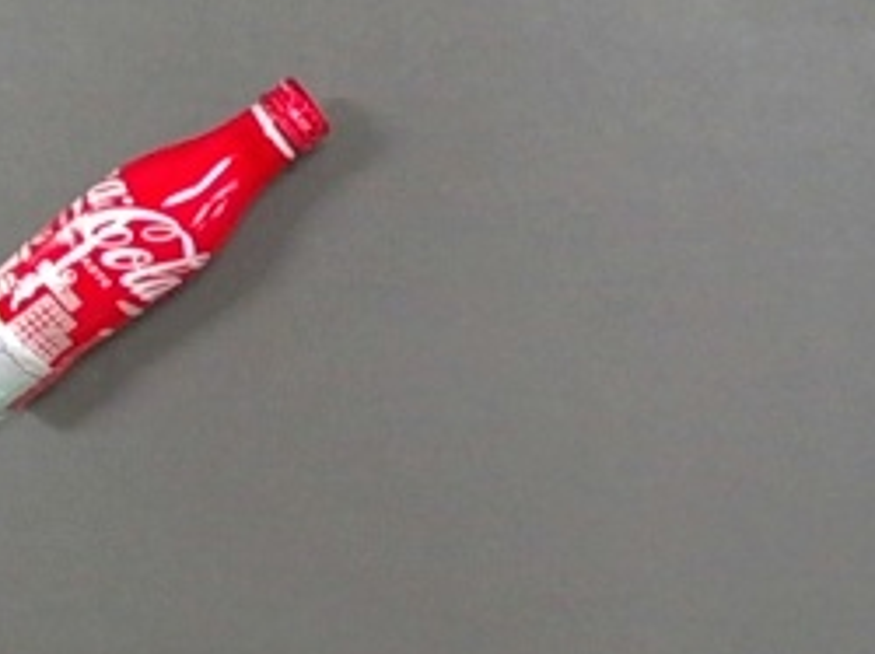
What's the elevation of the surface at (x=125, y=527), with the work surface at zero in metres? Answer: It's 0.000 m up.
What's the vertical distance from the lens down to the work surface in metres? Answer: It's 0.583 m up.
